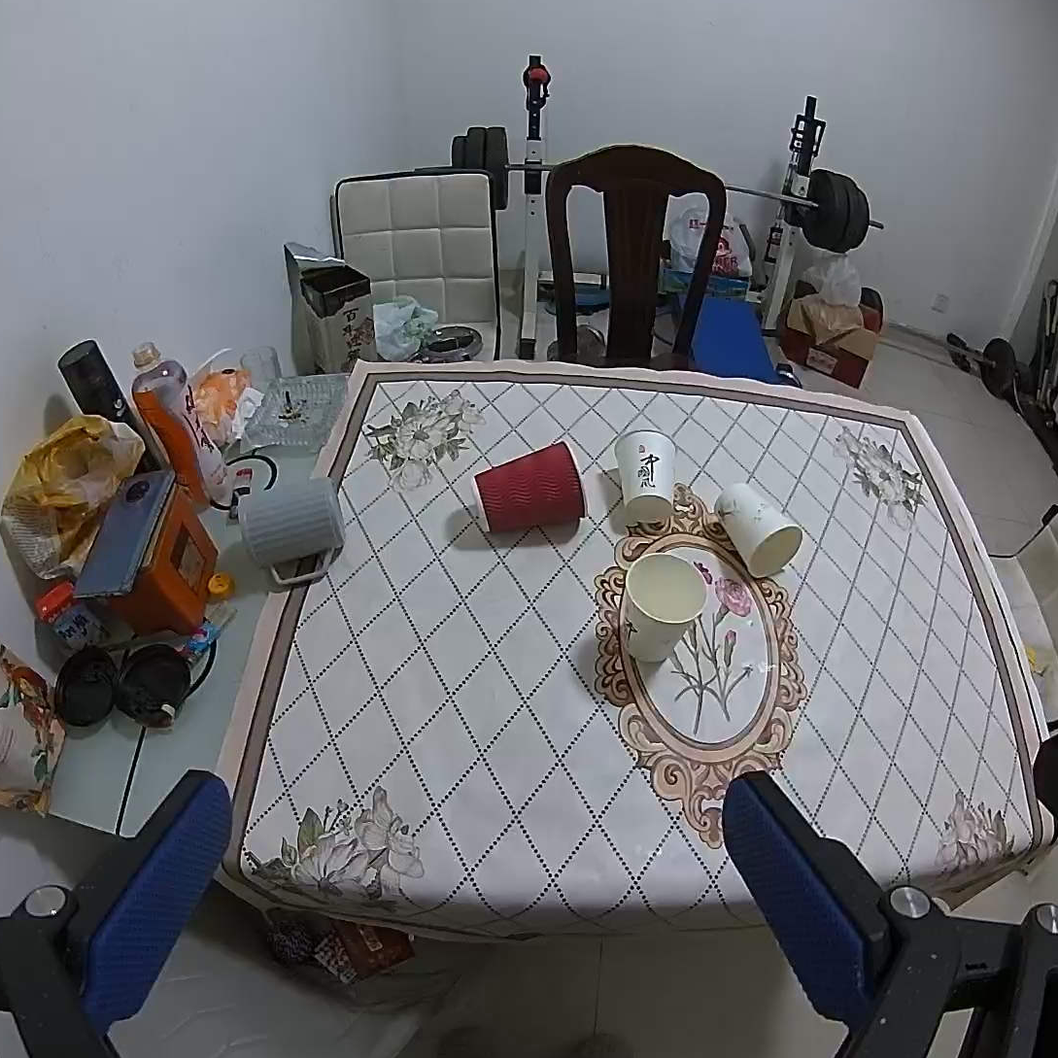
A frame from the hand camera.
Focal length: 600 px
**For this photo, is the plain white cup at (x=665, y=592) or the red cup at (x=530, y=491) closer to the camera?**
the plain white cup

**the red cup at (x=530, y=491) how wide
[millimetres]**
103 millimetres

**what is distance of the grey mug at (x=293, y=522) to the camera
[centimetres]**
58.6 centimetres

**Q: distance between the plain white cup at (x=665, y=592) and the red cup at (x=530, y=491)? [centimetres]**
17.9 centimetres

